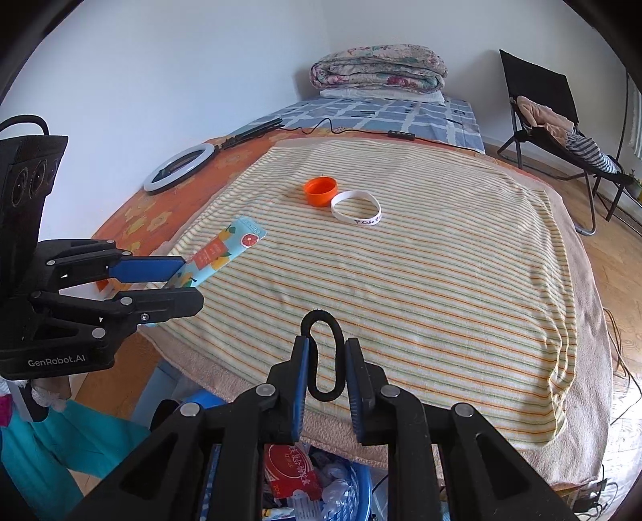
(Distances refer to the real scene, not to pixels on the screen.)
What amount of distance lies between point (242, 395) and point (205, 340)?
0.575 feet

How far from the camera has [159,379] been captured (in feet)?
1.66

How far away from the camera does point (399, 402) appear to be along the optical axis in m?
0.07

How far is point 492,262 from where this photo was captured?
0.783ft

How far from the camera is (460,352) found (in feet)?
0.61

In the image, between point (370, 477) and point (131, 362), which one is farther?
point (131, 362)

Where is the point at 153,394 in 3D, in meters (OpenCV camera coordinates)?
(-0.441, 0.302, 0.477)

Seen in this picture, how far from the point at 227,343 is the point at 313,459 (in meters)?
0.30

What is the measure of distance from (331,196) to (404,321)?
0.20m

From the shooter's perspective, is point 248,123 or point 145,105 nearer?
point 145,105

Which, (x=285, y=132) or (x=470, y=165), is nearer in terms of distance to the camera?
(x=470, y=165)

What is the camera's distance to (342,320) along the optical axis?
0.730ft

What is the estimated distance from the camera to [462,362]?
0.18 m

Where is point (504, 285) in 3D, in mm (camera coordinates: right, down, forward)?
(199, 8, 217)

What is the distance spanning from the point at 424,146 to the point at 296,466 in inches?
25.10

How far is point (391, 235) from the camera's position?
0.929ft

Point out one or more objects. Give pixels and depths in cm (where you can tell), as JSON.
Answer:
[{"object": "black elastic hair tie", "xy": [324, 357]}, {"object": "striped blanket", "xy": [441, 281], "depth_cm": 23.2}]

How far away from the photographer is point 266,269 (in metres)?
0.27
